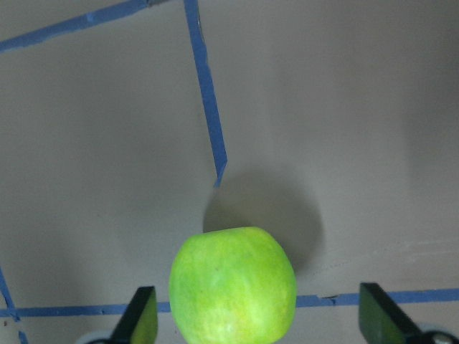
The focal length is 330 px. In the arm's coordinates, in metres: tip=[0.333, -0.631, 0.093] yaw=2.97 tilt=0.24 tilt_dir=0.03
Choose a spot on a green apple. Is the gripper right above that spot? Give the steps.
Green apple: pixel (233, 283)
Spot straight below the gripper: (267, 256)
Error right in the image ≈ -0.018 m
Error up in the image ≈ -0.012 m
Image right, in the arm's axes = (cos(yaw), sin(yaw)) = (cos(2.97), sin(2.97)) = (-0.985, 0.171)
Image up, in the arm's axes = (-sin(yaw), cos(yaw)) = (-0.171, -0.985)
Move = error right × image right + error up × image up = -0.018 × (-0.985, 0.171) + (-0.012) × (-0.171, -0.985) = (0.020, 0.009) m
Goal = tip + move = (0.333, -0.631) + (0.020, 0.009) = (0.353, -0.622) m
Length of the move = √(0.020² + 0.009²) = 0.022 m
Lined up (within 0.02 m)? 0.022 ≥ 0.02, so no
